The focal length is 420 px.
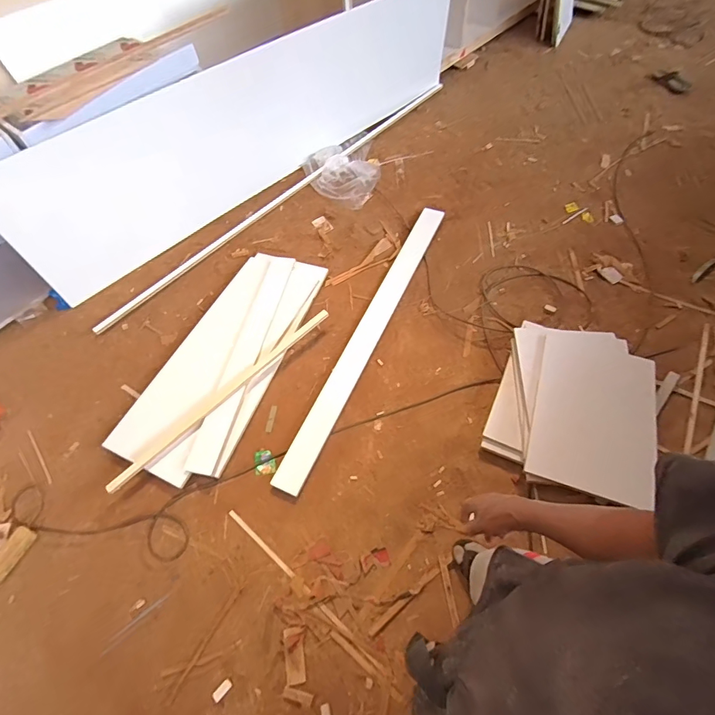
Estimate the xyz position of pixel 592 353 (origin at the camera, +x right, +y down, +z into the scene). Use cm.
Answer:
(84.3, -1.4, 149.2)

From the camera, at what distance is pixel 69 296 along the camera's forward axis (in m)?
1.801

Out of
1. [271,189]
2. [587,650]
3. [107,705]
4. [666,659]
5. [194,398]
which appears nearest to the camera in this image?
[666,659]

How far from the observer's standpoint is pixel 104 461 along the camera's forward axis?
146.6 centimetres

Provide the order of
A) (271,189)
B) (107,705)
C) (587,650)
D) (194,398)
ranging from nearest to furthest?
(587,650), (107,705), (194,398), (271,189)

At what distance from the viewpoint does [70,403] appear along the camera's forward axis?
157.9cm

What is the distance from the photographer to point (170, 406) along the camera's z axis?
1504 millimetres

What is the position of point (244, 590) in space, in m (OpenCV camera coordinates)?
(-0.336, 0.694, 1.237)

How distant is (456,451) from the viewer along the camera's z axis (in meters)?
1.387

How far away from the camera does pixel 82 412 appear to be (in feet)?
5.124

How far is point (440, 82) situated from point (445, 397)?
1.971m

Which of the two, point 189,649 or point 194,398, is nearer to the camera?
point 189,649

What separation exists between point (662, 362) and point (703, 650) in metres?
1.625

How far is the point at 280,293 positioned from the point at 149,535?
0.986m

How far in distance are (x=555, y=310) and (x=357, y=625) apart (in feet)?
4.435

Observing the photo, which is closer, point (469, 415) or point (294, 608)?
point (294, 608)

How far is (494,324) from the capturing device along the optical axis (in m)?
1.668

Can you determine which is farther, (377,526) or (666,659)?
(377,526)

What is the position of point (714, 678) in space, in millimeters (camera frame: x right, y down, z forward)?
(154, 138, 179)

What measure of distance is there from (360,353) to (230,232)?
0.938 meters

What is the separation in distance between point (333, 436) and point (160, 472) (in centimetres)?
58.5

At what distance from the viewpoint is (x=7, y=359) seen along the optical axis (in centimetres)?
168.1

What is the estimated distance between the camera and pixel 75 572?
1.295 meters
